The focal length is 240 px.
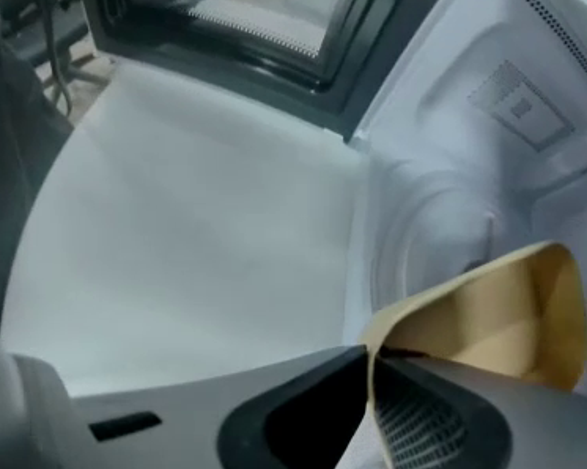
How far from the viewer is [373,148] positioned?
0.225 m

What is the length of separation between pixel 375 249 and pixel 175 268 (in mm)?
166

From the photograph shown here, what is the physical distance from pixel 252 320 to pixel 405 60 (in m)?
0.244

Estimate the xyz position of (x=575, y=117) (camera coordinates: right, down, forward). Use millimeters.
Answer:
(261, -121, 109)

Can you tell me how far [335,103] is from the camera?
0.210m

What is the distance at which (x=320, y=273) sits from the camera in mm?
213

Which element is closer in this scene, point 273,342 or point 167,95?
point 273,342

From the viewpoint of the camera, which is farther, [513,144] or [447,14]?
[513,144]

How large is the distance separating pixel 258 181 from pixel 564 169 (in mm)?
353

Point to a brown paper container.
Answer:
(512, 313)

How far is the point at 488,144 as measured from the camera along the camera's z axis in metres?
0.191

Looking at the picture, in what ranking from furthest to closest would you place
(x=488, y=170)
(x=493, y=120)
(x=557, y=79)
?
1. (x=488, y=170)
2. (x=493, y=120)
3. (x=557, y=79)

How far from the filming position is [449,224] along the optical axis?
206 mm

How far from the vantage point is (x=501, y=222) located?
21.5cm

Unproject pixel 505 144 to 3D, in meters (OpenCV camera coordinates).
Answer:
(0.228, -0.105, 0.183)

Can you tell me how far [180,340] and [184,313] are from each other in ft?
0.072

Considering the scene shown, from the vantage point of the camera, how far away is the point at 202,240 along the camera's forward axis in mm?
205

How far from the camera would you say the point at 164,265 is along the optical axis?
195 mm
